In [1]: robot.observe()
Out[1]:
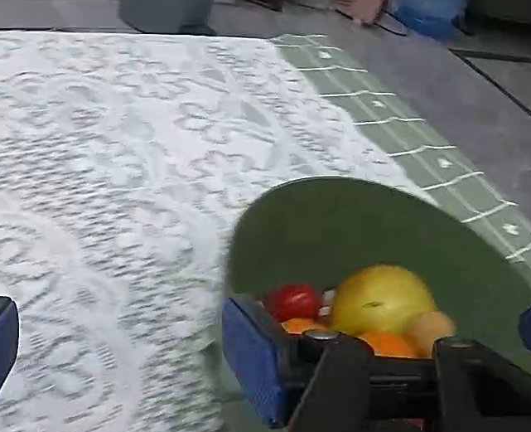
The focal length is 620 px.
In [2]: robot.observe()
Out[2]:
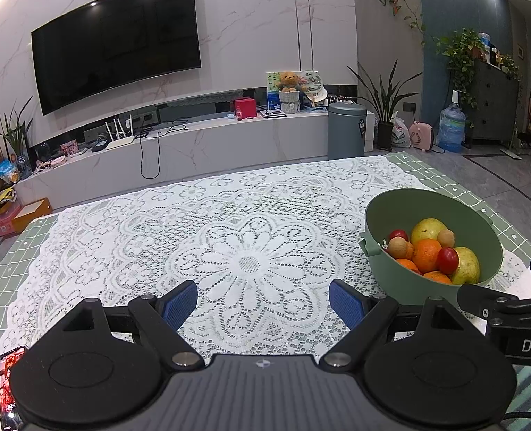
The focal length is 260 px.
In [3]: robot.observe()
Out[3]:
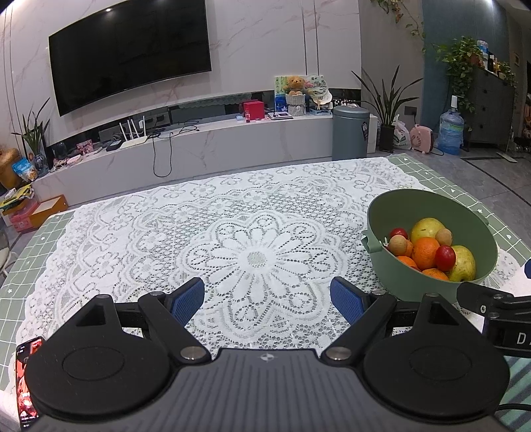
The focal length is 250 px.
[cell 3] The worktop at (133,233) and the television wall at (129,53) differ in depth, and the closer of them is the worktop.
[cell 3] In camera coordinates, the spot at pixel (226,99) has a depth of 64.6 inches.
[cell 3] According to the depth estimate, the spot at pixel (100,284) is 12.7 inches from the camera.
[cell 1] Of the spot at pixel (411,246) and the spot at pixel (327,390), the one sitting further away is the spot at pixel (411,246).
